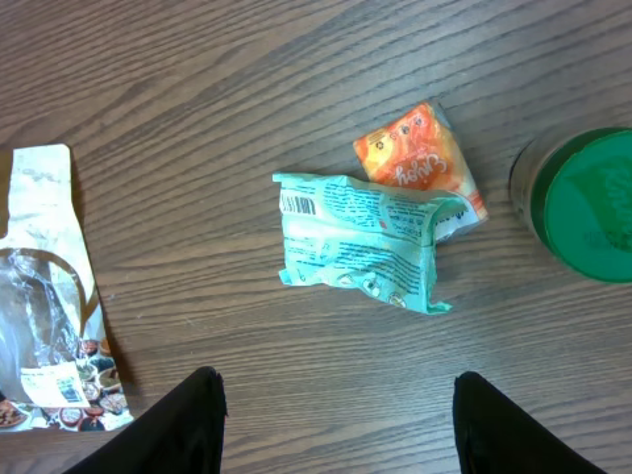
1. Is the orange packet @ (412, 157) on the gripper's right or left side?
right
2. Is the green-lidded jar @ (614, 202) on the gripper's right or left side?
right
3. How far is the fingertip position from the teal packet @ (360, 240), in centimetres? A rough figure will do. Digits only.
16
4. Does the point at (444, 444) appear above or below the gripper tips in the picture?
below
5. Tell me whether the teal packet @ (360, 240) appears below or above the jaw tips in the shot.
above
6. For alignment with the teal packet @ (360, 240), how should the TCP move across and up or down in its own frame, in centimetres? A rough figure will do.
1 to the right, then 4 down
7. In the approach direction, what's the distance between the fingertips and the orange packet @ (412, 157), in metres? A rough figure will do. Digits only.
0.17
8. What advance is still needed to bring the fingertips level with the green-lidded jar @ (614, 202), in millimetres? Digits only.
96
